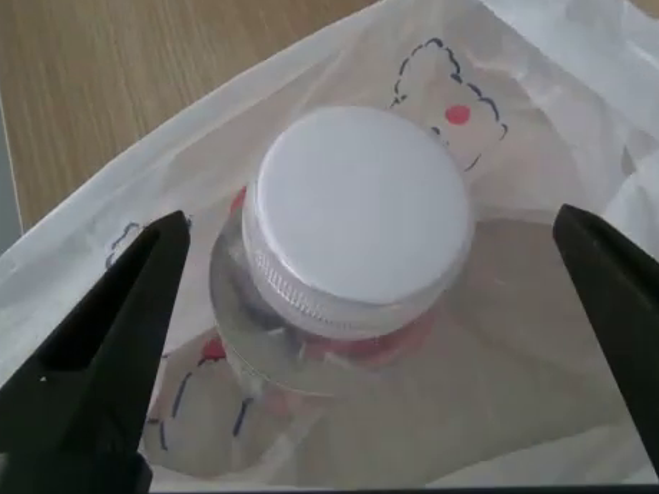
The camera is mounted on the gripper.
Farther one, the spot at (145, 116) or the spot at (360, 36)? Tell me briefly. The spot at (145, 116) sits farther back.
Guess how far the spot at (320, 80) is from the lens. In cm, please. Tell me briefly. Roughly 17.6 centimeters.
Range to the spot at (655, 98), in cm? Tell me briefly. Roughly 16.0 centimeters.
